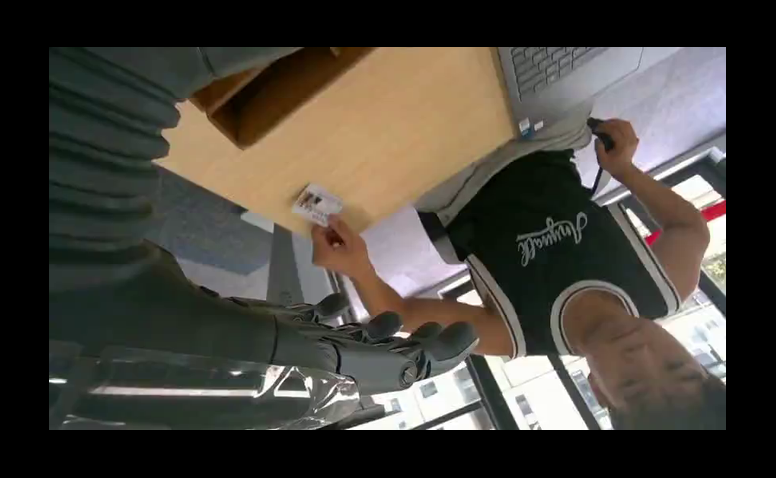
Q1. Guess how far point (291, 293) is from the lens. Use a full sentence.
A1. Along the camera's viewing axis, point (291, 293) is 1.333 m out.

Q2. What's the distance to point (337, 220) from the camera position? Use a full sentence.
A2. Point (337, 220) has a depth from the camera of 0.595 m.

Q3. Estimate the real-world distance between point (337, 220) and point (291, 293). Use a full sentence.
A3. Between point (337, 220) and point (291, 293), the distance is 0.828 m.

